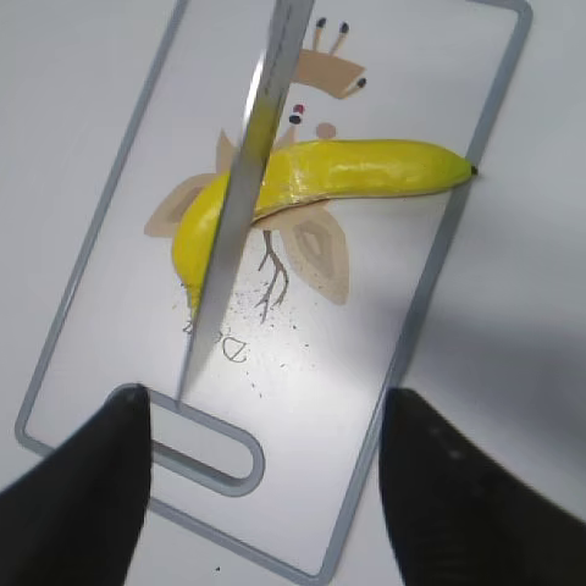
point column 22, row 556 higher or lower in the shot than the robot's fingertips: lower
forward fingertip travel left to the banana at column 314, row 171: 22.6 centimeters
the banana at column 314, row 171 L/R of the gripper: right
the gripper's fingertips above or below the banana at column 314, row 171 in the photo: below
